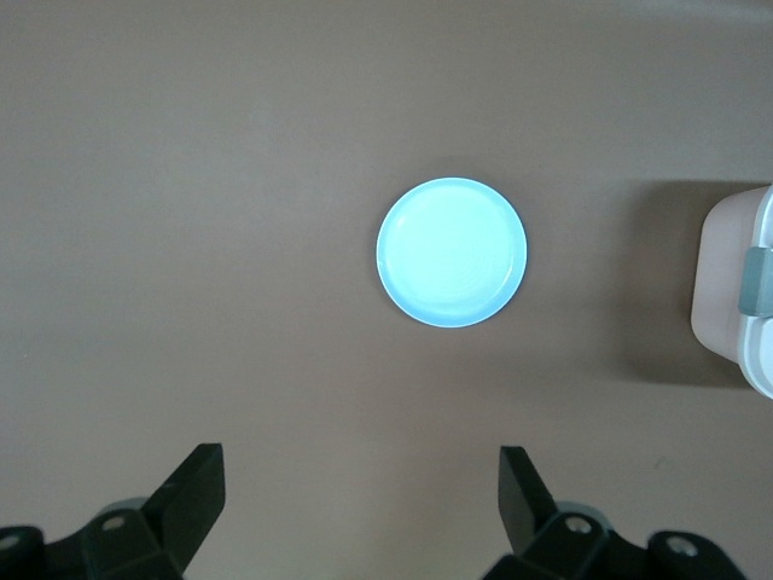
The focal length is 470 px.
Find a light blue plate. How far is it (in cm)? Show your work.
Position in the image: (452, 236)
Opposite edges: (377, 252), (526, 252)
Size in the image = 526 - 377 = 149 px
True size ≈ 18.6 cm
Distance = focal length · true size / size in the image = 470 · 18.6 / 149 = 58.7 cm
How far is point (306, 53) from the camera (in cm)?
58.2
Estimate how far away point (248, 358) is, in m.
0.636
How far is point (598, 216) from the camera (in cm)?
58.7
